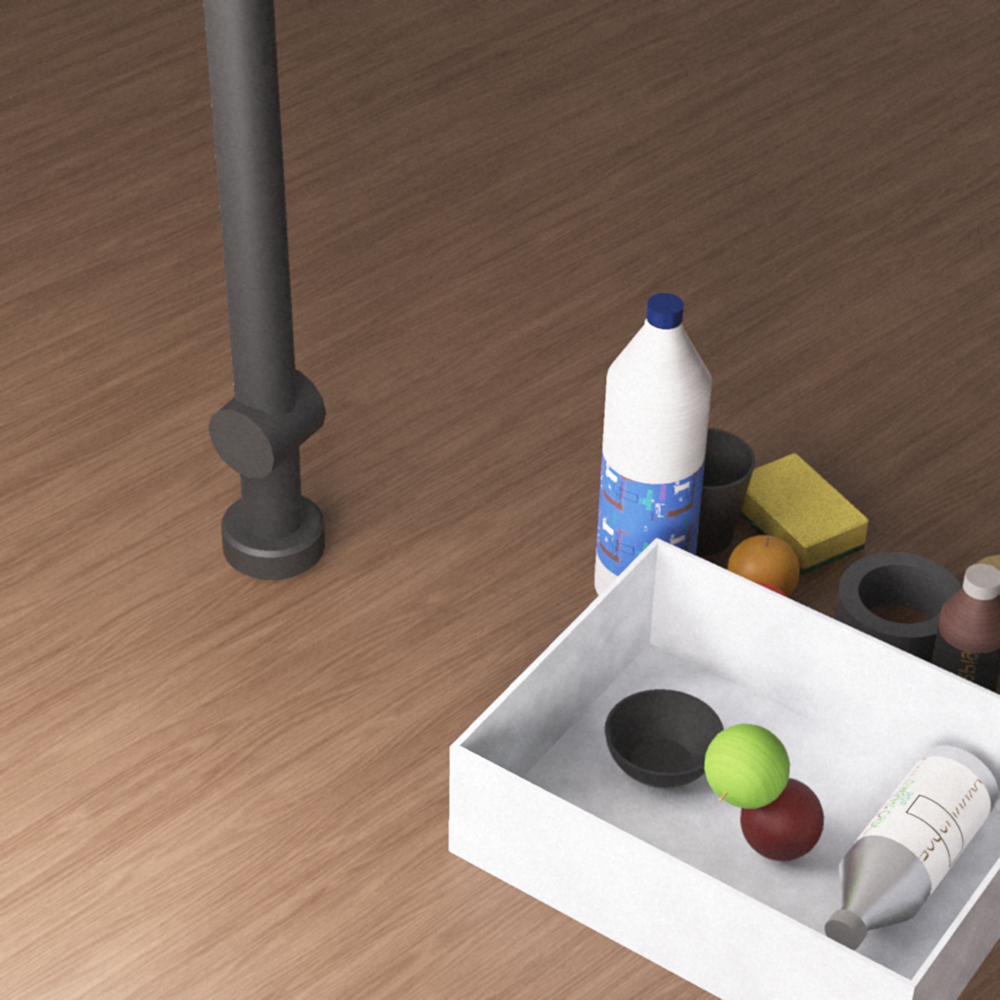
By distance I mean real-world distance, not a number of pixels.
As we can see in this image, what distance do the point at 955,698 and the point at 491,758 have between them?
37.5cm

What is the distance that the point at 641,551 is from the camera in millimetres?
2161

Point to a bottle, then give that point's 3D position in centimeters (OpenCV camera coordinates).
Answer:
(972,629), at (38.8, 10.6, 204.5)

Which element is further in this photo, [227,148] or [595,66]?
[595,66]

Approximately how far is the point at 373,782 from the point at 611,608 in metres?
0.244

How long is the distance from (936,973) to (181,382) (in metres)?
1.018

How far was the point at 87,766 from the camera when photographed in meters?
2.059

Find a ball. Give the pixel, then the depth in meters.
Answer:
[785, 823], 1.949 meters

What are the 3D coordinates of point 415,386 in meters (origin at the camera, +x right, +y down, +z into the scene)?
(-0.083, -0.112, 2.456)

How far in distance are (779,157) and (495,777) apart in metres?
1.108

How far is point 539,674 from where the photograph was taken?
200.0 centimetres

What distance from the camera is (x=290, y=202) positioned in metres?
2.697

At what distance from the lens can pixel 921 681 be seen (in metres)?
2.011

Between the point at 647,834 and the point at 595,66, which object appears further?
the point at 595,66

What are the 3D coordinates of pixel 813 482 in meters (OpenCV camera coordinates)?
(0.290, -0.016, 2.301)

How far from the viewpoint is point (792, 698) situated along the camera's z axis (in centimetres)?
211.2

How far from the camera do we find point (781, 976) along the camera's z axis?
6.012 ft

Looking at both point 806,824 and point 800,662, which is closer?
point 806,824

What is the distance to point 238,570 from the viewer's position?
223.8 cm
